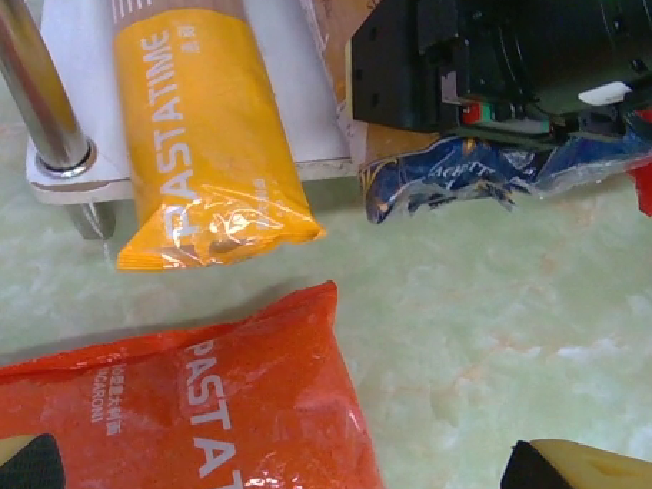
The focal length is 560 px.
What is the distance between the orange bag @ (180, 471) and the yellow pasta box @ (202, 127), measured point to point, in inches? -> About 5.8 in apart.
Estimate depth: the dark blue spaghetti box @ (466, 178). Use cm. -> It's about 26.4 cm away.
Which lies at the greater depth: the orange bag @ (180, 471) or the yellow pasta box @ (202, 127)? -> The yellow pasta box is further.
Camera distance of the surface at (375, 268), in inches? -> It's roughly 13.4 in from the lens.
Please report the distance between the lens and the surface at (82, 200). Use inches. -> Estimated at 11.2 in.
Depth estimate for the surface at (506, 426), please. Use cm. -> I'd say 29.8 cm.
